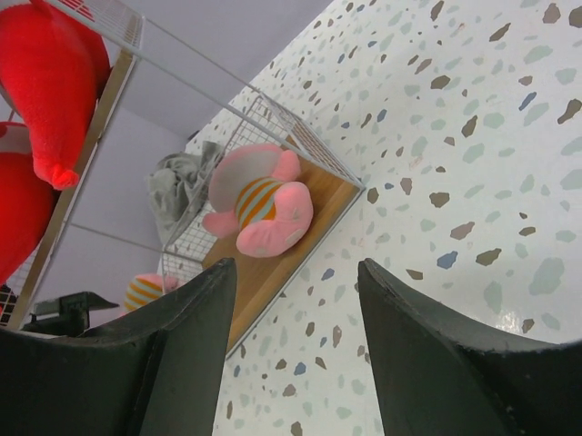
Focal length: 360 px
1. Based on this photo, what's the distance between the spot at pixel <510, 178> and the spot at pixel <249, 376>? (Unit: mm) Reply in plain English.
The actual distance between the spot at pixel <510, 178> and the spot at pixel <249, 376> is close to 353 millimetres.
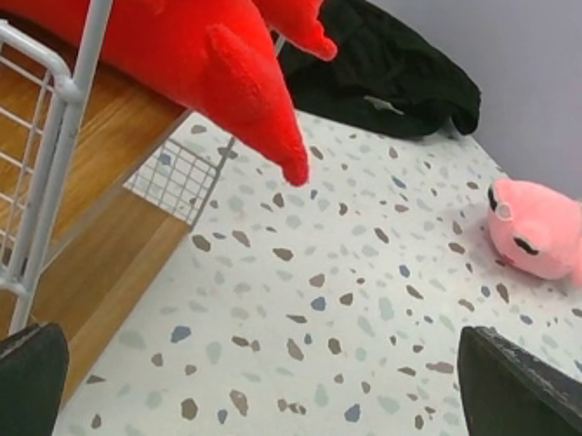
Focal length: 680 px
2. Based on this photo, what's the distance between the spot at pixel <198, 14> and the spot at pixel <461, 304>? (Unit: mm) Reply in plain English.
The actual distance between the spot at pixel <198, 14> and the spot at pixel <461, 304> is close to 507 millimetres.
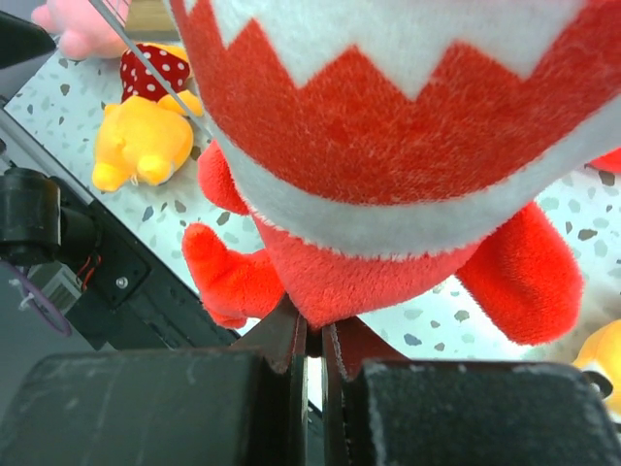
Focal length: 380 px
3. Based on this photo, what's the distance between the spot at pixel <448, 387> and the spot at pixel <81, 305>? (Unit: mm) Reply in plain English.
The actual distance between the spot at pixel <448, 387> and the spot at pixel <81, 305> is close to 537 millimetres.
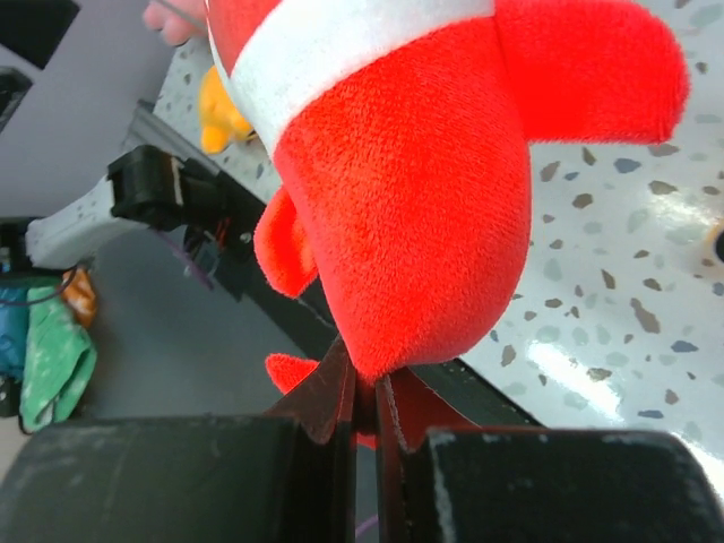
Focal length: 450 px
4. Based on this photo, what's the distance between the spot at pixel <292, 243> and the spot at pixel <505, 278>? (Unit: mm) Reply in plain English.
The actual distance between the spot at pixel <292, 243> and the spot at pixel <505, 278> is close to 73 millimetres.
